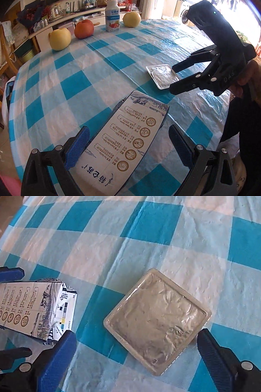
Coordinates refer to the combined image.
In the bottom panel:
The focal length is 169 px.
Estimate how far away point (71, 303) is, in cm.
15.1
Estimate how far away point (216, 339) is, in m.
0.12
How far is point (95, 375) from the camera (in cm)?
13.0
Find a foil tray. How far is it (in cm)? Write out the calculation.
Location: (156, 322)
Edges: (128, 351), (184, 290)
Size in pixels = sqrt((184 - 128)^2 + (351 - 290)^2) = 83 px
Physical size ≈ 6.3 cm
Depth = focal length * physical size / size in pixels = 169 * 6.3 / 83 = 12.8 cm
